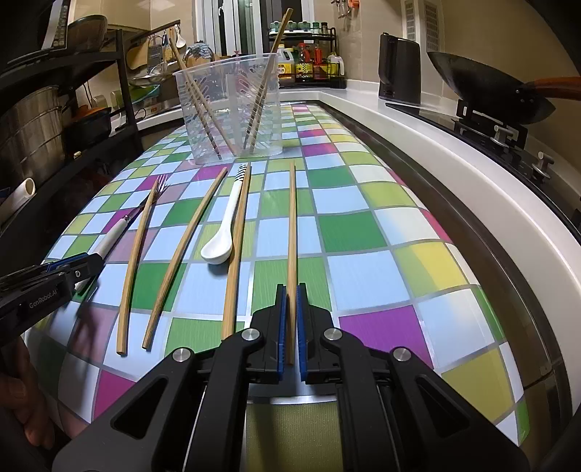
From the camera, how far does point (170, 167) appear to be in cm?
32.3

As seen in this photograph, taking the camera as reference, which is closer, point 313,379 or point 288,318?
point 313,379

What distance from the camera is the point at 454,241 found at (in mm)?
168

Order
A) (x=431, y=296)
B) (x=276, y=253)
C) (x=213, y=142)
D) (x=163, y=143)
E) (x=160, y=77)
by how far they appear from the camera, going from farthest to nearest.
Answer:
1. (x=160, y=77)
2. (x=163, y=143)
3. (x=213, y=142)
4. (x=276, y=253)
5. (x=431, y=296)

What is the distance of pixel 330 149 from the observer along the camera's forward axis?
31.6 centimetres

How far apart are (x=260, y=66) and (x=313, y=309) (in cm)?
29.6

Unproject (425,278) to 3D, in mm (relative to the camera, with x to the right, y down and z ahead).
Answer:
(92, 28, 131)

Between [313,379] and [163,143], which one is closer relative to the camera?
[313,379]

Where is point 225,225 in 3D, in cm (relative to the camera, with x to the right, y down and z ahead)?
(-5.4, -1.0, 18.1)

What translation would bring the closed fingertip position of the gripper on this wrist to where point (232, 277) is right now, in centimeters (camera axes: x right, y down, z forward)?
(-3.9, -1.1, 1.2)

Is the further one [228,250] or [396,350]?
[228,250]

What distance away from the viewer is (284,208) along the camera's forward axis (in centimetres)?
20.7

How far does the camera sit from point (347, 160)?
0.910ft

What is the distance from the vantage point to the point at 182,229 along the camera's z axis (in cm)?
19.3

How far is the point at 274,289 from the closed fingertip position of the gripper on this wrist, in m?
0.01

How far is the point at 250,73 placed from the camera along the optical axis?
0.774 ft

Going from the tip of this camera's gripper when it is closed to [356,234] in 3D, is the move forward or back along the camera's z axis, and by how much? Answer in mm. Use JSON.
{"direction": "forward", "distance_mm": 42}

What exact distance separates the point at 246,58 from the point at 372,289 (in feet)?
1.00

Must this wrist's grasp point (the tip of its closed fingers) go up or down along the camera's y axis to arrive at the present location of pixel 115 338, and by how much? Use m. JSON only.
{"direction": "down", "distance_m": 0.033}

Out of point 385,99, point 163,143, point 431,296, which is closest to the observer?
point 431,296

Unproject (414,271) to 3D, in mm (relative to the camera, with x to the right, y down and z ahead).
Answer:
(86, 23, 137)

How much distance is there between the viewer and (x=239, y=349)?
0.07 meters

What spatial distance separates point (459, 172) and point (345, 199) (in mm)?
126

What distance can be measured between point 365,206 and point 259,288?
4.85 inches

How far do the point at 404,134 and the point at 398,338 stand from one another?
10.81 inches

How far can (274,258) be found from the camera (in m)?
0.16

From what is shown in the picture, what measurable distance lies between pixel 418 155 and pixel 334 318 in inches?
9.34
